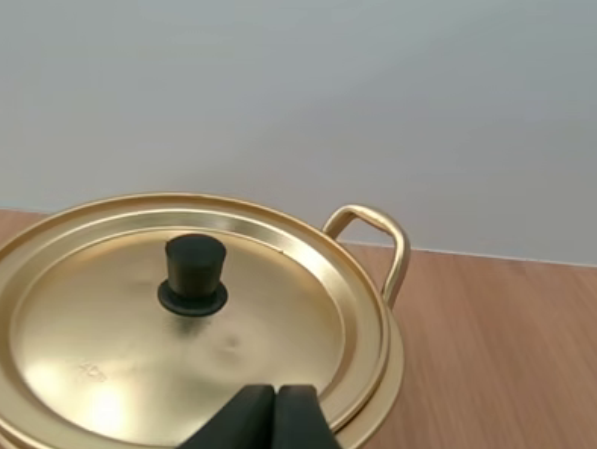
Prompt: Using depth, how far is the black knob located at <194, 273> from the spot at <571, 214>?
Response: 32.8cm

Prompt: Taking the spot at <52, 346> as the reference, how far behind it is the spot at <394, 163> in depth?
Response: 20.4cm

Prompt: I'd like to know which is nearer the camera: the spot at <434, 307> or the black knob located at <194, 273>.
Response: the black knob located at <194, 273>

Prompt: delta depth the spot at <400, 170> vs the spot at <106, 287>?
Response: 17.9cm

Prompt: Is the spot at <18, 282> out past 51cm from the camera?
Response: no

Prompt: Guess how far the spot at <571, 214> is from the lens.
Response: 43.5cm

